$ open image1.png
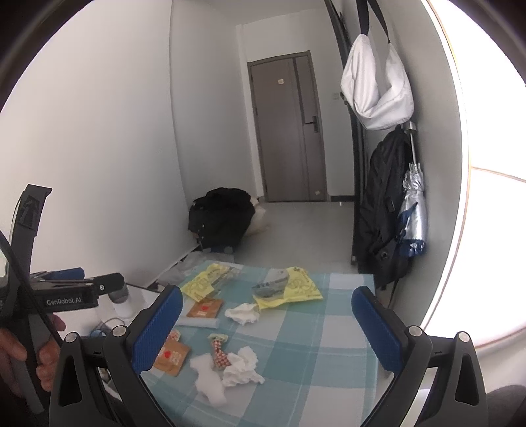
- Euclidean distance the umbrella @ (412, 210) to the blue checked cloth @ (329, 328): 32.5 cm
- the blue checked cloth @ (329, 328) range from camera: 30.1 cm
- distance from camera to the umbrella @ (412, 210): 38.5 cm
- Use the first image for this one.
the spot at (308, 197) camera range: 260.8 cm
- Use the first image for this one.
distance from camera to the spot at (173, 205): 127.3 cm
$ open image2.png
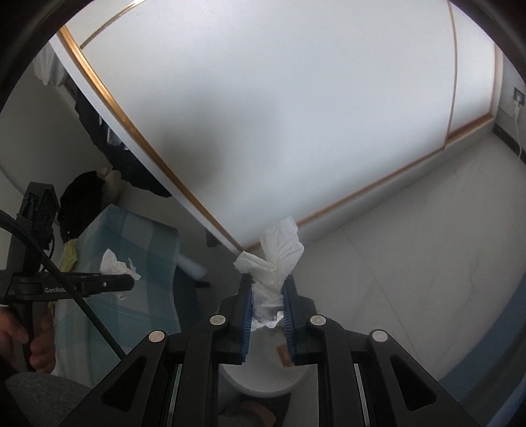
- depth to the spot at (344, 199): 52.6 cm
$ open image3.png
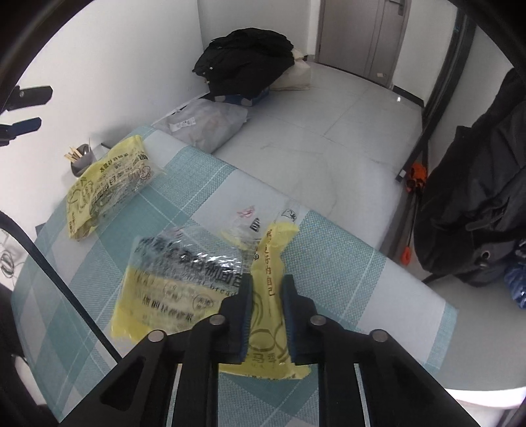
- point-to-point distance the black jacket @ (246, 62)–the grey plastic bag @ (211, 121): 32.0 cm
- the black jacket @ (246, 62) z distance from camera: 65.5 cm
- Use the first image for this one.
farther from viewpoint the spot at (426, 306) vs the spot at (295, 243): the spot at (295, 243)
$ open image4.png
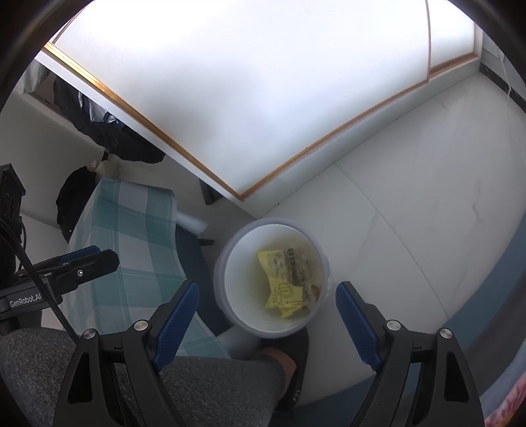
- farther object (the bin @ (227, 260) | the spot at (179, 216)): the spot at (179, 216)
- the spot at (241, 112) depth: 32.5 cm
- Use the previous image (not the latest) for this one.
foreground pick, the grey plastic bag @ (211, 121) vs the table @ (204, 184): the table
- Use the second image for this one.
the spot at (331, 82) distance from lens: 26.7 cm
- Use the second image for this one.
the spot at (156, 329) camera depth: 30.5 cm
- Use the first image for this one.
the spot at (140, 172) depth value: 99.2 cm
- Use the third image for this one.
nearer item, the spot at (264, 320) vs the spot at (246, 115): the spot at (264, 320)
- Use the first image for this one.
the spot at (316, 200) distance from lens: 257.6 cm
